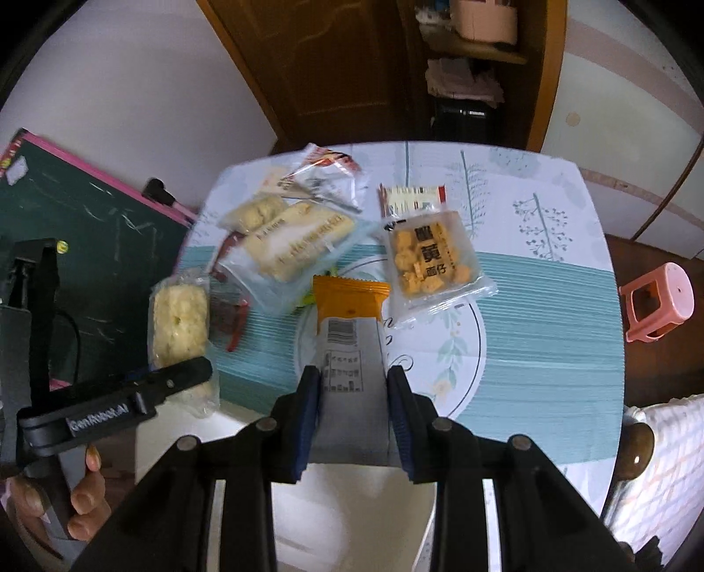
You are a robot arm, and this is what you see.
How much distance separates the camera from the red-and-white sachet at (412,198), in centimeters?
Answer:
30.3
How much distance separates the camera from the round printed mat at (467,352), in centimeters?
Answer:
24.6
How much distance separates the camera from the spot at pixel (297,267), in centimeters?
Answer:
26.6
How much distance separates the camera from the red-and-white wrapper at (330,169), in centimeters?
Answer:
30.2
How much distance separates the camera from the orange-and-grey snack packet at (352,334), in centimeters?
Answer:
14.3
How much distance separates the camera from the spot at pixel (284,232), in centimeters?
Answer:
28.9
